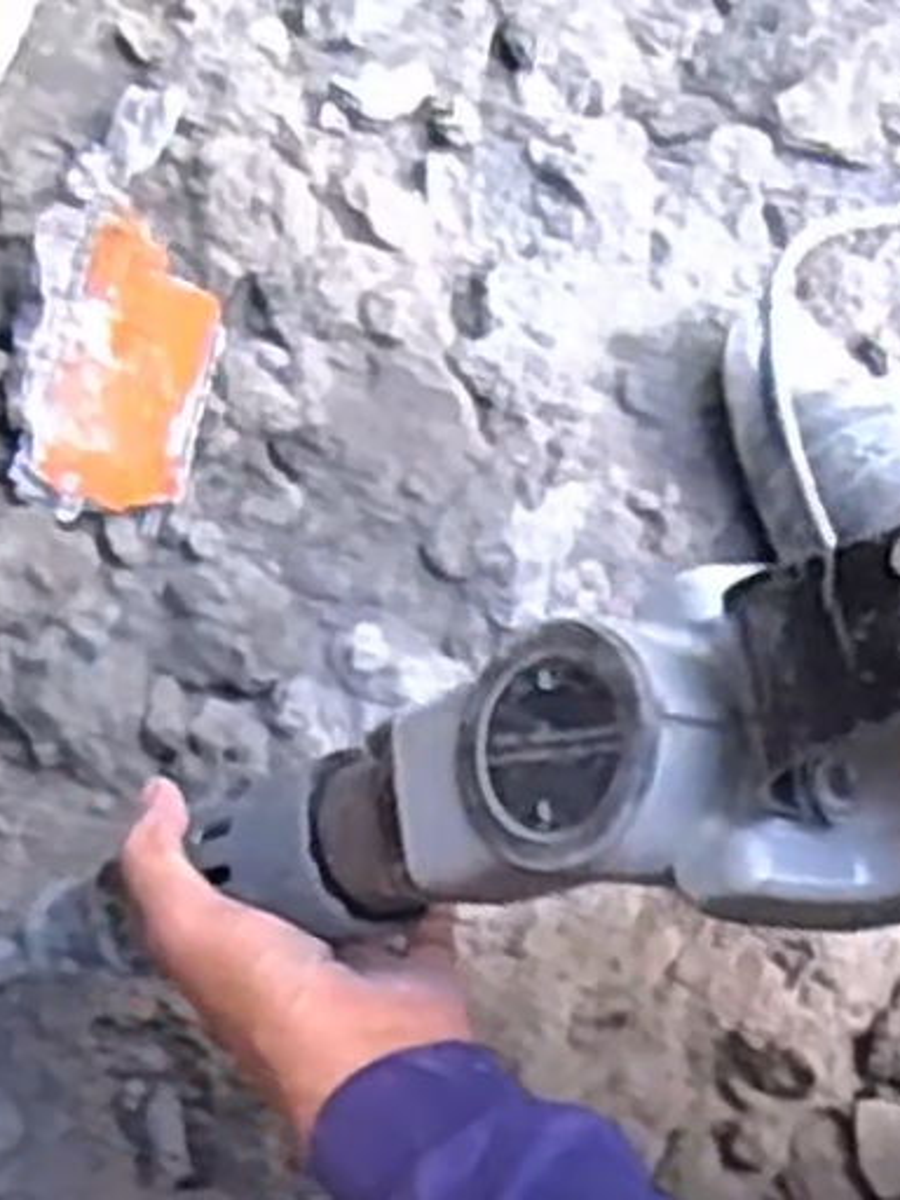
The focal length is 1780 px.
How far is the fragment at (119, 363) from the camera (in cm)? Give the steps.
Edge pixels: (134, 213), (58, 515)
Actual size ≈ 13.6 cm
Apparent size = √((134 - 58)² + (515 - 213)²) = 311 px
Depth = focal length × actual size / apparent size = 1780 × 13.6 / 311 = 77.8 cm
